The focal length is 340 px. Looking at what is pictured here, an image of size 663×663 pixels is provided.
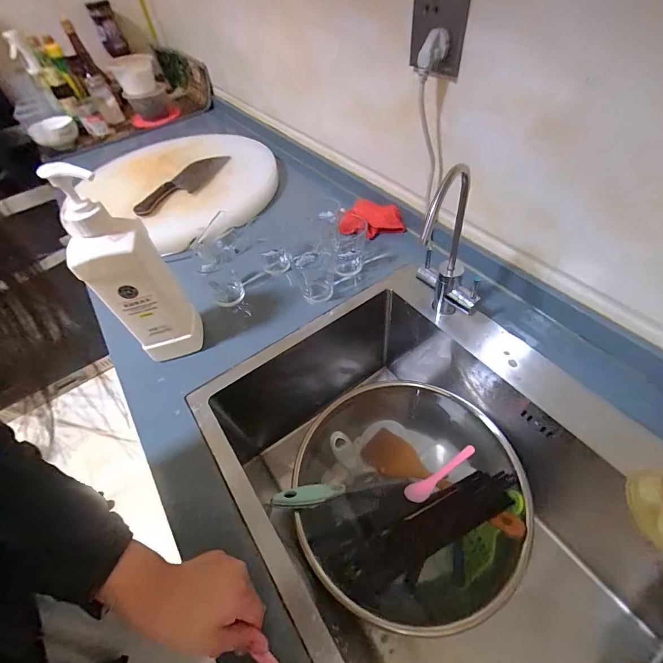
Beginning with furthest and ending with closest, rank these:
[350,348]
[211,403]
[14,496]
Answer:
[350,348] > [211,403] > [14,496]

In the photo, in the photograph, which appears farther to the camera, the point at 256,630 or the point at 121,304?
the point at 121,304

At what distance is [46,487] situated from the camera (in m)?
0.30

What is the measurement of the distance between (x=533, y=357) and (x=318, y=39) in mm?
718

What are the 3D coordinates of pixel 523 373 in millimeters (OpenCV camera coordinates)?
(272, 59, 480)

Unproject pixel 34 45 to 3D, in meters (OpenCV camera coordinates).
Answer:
(-0.887, -0.853, 1.009)

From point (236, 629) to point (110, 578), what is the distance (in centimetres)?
11.8

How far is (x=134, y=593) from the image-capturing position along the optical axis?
11.31 inches

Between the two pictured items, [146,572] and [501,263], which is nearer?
[146,572]

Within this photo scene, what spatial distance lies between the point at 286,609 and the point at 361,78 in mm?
804

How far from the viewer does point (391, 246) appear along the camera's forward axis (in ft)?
2.18

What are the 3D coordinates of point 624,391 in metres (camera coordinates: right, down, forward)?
(0.440, 0.090, 0.508)

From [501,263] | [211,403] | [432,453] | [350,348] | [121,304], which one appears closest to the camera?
[121,304]

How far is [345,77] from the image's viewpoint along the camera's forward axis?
67.8 cm

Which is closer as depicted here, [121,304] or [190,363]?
[121,304]

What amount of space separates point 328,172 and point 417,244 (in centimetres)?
30.8

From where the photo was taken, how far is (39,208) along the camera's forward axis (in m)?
0.36

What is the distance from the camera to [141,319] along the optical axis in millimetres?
456

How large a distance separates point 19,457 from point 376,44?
653mm

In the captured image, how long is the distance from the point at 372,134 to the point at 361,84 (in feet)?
0.41

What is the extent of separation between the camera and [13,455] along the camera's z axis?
0.30m

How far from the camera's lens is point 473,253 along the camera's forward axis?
1.876 feet

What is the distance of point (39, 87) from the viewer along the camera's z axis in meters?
1.08
